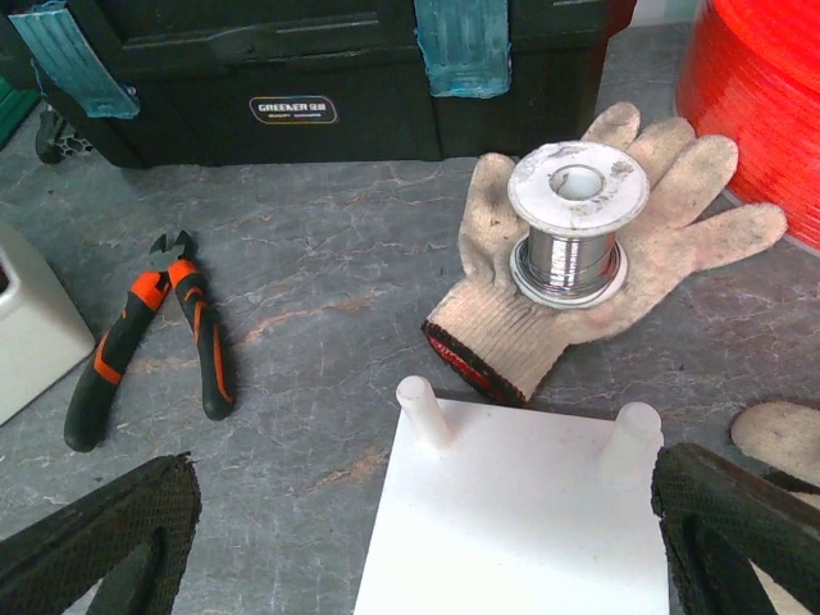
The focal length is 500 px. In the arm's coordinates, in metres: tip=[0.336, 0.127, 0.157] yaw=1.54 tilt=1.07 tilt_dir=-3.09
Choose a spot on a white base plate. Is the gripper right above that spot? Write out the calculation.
White base plate: at (508, 524)
Going straight down, the gripper lands at: (466, 563)
Offset right in the image: about 0.018 m
Offset up in the image: about 0.014 m
Image right, in the arm's axes = (cos(yaw), sin(yaw)) = (cos(1.54), sin(1.54)) = (0.031, 1.000)
Image up, in the arm's axes = (-sin(yaw), cos(yaw)) = (-1.000, 0.031)
Move = offset right * image right + offset up * image up = 0.018 * (0.031, 1.000) + 0.014 * (-1.000, 0.031) = (-0.013, 0.018) m
New position = tip + move = (0.336, 0.127) + (-0.013, 0.018) = (0.323, 0.145) m
Distance to move = sqrt((-0.013)^2 + 0.018^2) = 0.022 m
Lined up (within 0.02 m)? 0.022 >= 0.02, so no
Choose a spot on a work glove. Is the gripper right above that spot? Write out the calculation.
Work glove: at (502, 340)
Going straight down, the gripper lands at: (466, 563)
Offset right in the image: about 0.025 m
Offset up in the image: about 0.101 m
Image right, in the arm's axes = (cos(yaw), sin(yaw)) = (cos(1.54), sin(1.54)) = (0.031, 1.000)
Image up, in the arm's axes = (-sin(yaw), cos(yaw)) = (-1.000, 0.031)
Move = offset right * image right + offset up * image up = 0.025 * (0.031, 1.000) + 0.101 * (-1.000, 0.031) = (-0.100, 0.028) m
New position = tip + move = (0.336, 0.127) + (-0.100, 0.028) = (0.236, 0.155) m
Distance to move = sqrt((-0.100)^2 + 0.028^2) = 0.104 m
Lined up (within 0.02 m)? 0.104 >= 0.02, so no
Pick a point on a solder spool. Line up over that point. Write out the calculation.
Solder spool: at (577, 191)
Going straight down, the gripper lands at: (466, 563)
Offset right in the image: about 0.065 m
Offset up in the image: about 0.150 m
Image right, in the arm's axes = (cos(yaw), sin(yaw)) = (cos(1.54), sin(1.54)) = (0.031, 1.000)
Image up, in the arm's axes = (-sin(yaw), cos(yaw)) = (-1.000, 0.031)
Move = offset right * image right + offset up * image up = 0.065 * (0.031, 1.000) + 0.150 * (-1.000, 0.031) = (-0.148, 0.070) m
New position = tip + move = (0.336, 0.127) + (-0.148, 0.070) = (0.188, 0.197) m
Distance to move = sqrt((-0.148)^2 + 0.070^2) = 0.164 m
Lined up before the move (within 0.02 m)? 0.164 >= 0.02, so no
